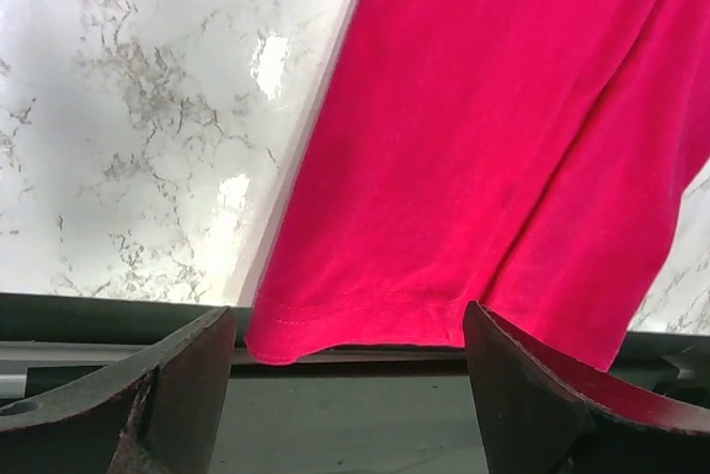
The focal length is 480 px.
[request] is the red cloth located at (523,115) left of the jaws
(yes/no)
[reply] No.
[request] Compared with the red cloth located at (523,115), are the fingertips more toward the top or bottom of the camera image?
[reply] Bottom.
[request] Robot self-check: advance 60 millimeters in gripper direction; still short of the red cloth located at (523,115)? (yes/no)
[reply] Yes.
